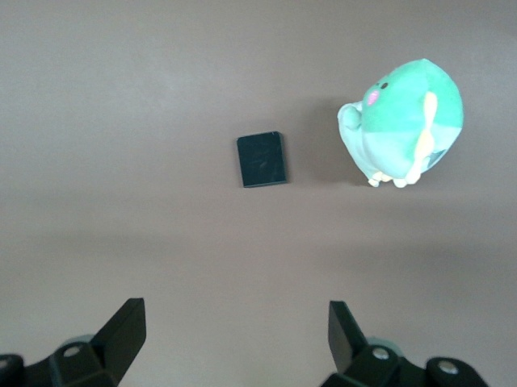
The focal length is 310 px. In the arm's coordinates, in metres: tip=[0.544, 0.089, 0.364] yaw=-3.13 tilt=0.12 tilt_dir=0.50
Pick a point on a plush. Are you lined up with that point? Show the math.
Plush: pixel (402, 123)
Where the gripper would land: (274, 192)
Offset right in the image ~ 0.141 m
Offset up in the image ~ 0.102 m
Image right, in the arm's axes = (cos(yaw), sin(yaw)) = (cos(-3.13), sin(-3.13)) = (-1.000, -0.012)
Image up, in the arm's axes = (-sin(yaw), cos(yaw)) = (0.012, -1.000)
Move = offset right * image right + offset up * image up = 0.141 * (-1.000, -0.012) + 0.102 * (0.012, -1.000) = (-0.140, -0.104) m
Goal = tip + move = (0.544, 0.089) + (-0.140, -0.104) = (0.404, -0.015) m
Length of the move = sqrt((-0.140)**2 + (-0.104)**2) = 0.174 m
Lined up (within 0.02 m)? 0.174 >= 0.02, so no
